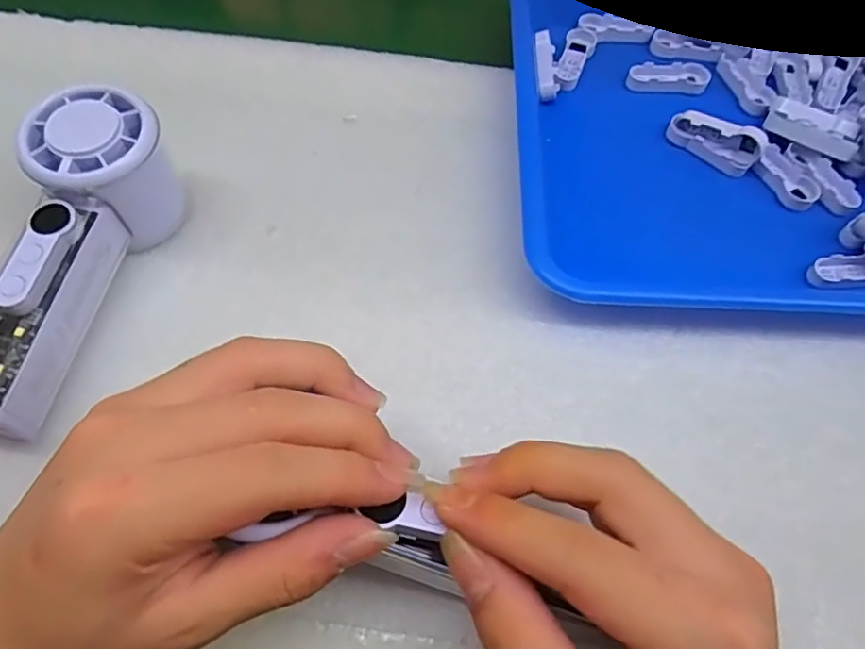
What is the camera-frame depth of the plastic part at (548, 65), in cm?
37.4
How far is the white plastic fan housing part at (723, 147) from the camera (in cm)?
35.0
